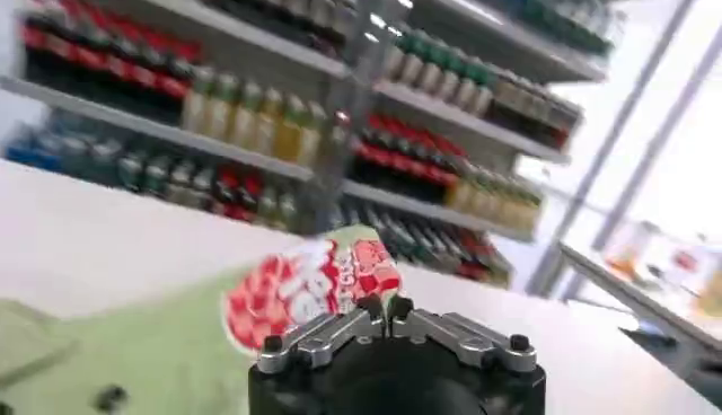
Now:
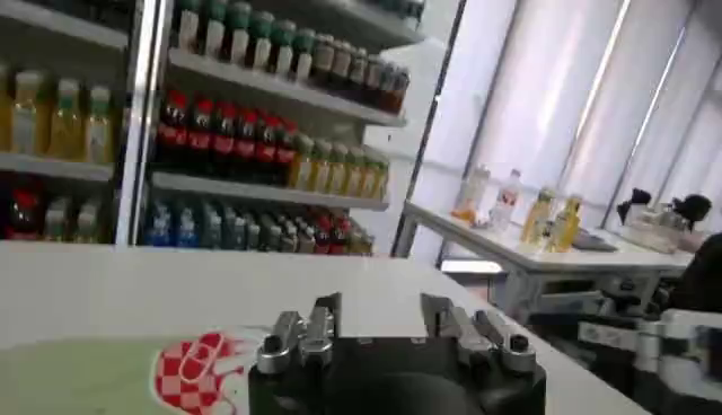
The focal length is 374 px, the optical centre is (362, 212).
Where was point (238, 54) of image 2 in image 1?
[428, 85]
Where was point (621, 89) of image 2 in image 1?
out of view
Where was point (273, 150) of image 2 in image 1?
[440, 172]
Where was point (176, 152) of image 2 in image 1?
[363, 165]
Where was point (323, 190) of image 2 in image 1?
[477, 215]
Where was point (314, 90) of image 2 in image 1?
[487, 121]
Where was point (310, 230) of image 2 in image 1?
[456, 250]
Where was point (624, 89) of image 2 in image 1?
out of view
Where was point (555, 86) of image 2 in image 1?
out of view
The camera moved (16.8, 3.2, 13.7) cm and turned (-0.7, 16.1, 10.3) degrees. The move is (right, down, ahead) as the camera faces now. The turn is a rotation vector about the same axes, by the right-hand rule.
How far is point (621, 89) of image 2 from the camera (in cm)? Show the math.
Same point in image 1: out of view, so can't triangulate
Depth by eye ≈ 315.8 cm
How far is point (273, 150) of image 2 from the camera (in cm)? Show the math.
Same point in image 1: (440, 172)
Lens distortion: small
With the camera's turn undone = (440, 172) rotated by (0.7, -16.1, -10.3) degrees = (326, 164)
Disparity in x = 326 - 273 = 53 px
Pixels from centre = 326 - 362 = -36 px
Depth = (focal length * move right - pixels from centre * move ahead) / disparity = (374 * 16.8 - (-36) * 13.7) / 53 = (6283.2 - (-493.2)) / 53 = 6776.4 / 53 = 127.9 cm
